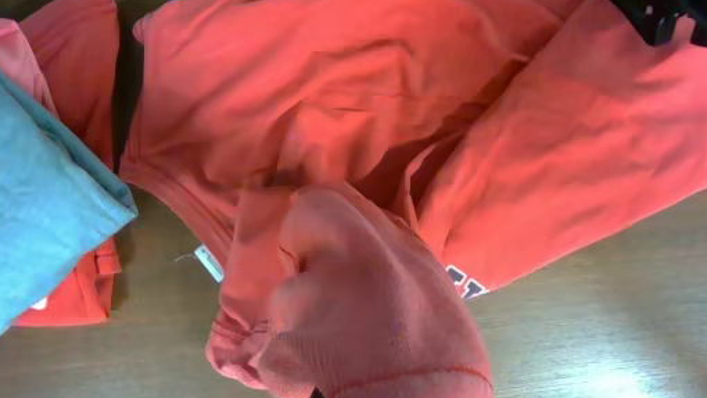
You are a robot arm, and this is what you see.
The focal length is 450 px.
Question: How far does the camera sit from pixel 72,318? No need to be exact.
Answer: roughly 34 cm

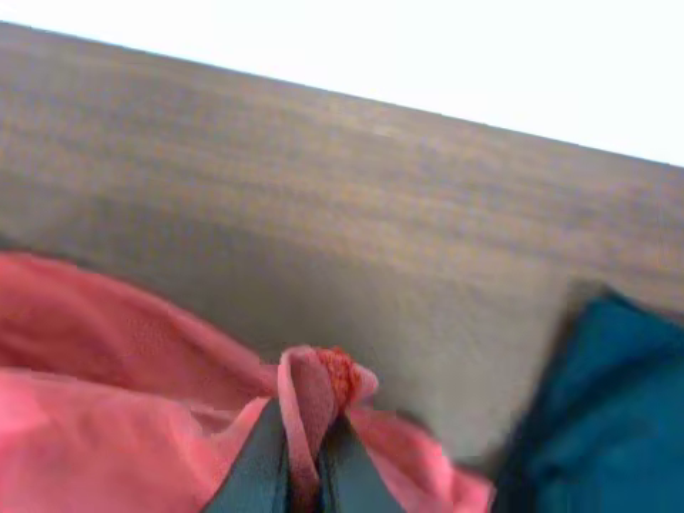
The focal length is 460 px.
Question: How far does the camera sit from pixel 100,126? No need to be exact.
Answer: roughly 40 cm

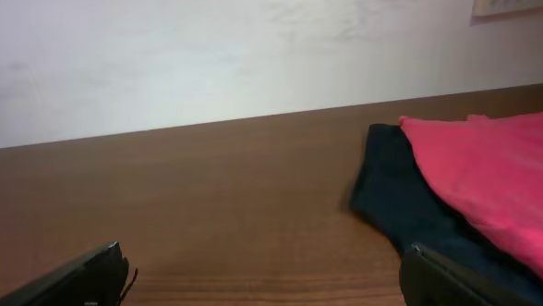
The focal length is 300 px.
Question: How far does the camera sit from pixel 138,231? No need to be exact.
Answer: roughly 37 cm

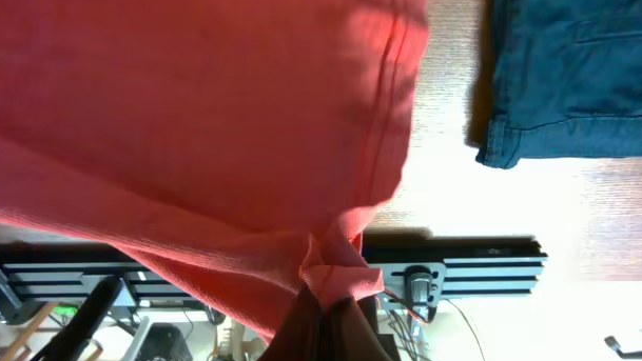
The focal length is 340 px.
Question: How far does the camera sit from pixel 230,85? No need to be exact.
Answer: roughly 23 cm

